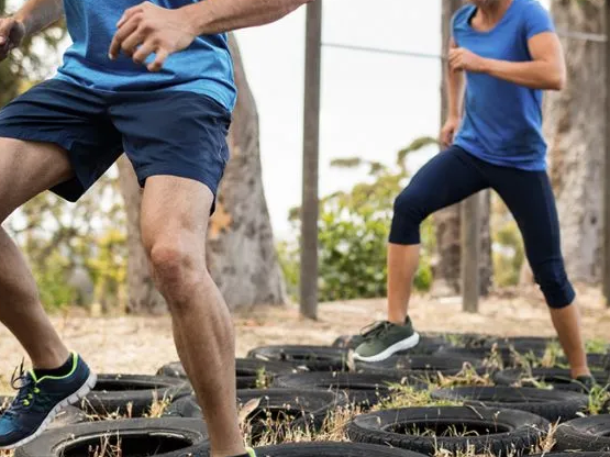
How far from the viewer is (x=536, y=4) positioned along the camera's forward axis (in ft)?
16.7

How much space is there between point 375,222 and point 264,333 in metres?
6.12

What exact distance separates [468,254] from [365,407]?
598cm

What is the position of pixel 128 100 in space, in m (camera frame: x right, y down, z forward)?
(-0.48, -0.35, 2.82)

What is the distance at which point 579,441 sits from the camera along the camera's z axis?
11.7ft

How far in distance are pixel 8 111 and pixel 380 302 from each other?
966 centimetres

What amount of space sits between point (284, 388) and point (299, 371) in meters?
0.66

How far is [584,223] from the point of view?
47.8 feet

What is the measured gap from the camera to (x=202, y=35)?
2.67m

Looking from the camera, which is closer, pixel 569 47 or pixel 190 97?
pixel 190 97

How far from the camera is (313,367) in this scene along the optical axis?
225 inches

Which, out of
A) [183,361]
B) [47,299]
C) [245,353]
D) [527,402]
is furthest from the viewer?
[47,299]

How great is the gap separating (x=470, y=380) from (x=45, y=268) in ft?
56.8

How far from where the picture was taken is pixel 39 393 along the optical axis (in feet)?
10.5

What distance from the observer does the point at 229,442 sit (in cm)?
261

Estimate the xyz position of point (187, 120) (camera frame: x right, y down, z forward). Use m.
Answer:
(-0.30, -0.28, 2.69)

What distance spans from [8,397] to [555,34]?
301cm

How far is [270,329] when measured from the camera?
8.68 m

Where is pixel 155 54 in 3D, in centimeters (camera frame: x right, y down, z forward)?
(-34, -40, 239)

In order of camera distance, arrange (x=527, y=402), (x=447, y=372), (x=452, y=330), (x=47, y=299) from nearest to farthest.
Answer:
(x=527, y=402), (x=447, y=372), (x=452, y=330), (x=47, y=299)

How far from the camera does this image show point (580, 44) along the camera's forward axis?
14900 millimetres

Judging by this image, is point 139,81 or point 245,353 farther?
point 245,353

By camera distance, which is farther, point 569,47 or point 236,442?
point 569,47
